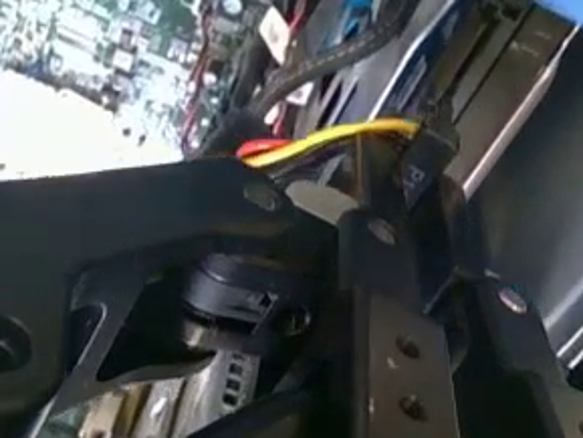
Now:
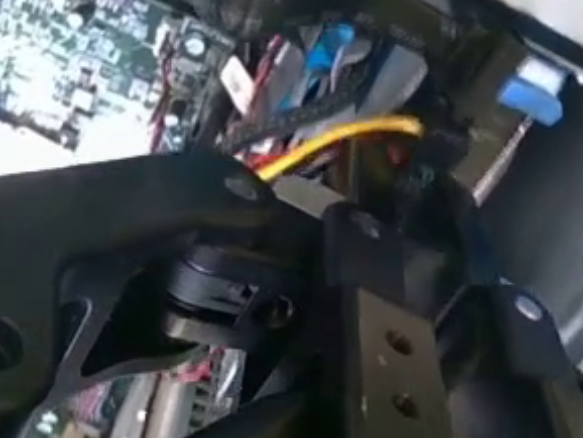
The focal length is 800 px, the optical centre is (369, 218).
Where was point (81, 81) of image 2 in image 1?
[122, 42]
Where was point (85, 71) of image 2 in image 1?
[126, 32]
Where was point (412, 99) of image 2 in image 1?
[455, 6]
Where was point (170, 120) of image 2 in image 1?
[208, 78]
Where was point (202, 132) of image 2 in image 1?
[239, 87]
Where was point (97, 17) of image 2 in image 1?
out of view
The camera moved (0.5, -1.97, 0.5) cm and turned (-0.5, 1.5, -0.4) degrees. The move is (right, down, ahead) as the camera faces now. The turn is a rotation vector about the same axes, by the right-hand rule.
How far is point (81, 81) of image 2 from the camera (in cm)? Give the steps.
Same point in image 1: (122, 42)
Lens distortion: small
With the camera's turn undone = (122, 42) rotated by (0.5, -1.5, 0.4) degrees = (100, 31)
Parallax in y = 31 - 81 = -50 px
Pixels from centre = 31 - 218 = -187 px
Depth = (focal length * move down - pixels from centre * move ahead) / parallax = (800 * (-1.97) - (-187) * 0.5) / (-50) = (-1576 - (-93.5)) / (-50) = -1482.5 / (-50) = 29.6 cm
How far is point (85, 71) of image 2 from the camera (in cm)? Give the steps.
Same point in image 1: (126, 32)
Lens distortion: small
With the camera's turn undone = (126, 32) rotated by (0.5, -1.5, 0.4) degrees = (104, 21)
Parallax in y = 21 - 71 = -50 px
Pixels from centre = 21 - 218 = -197 px
Depth = (focal length * move down - pixels from centre * move ahead) / parallax = (800 * (-1.97) - (-197) * 0.5) / (-50) = (-1576 - (-98.5)) / (-50) = -1477.5 / (-50) = 29.6 cm
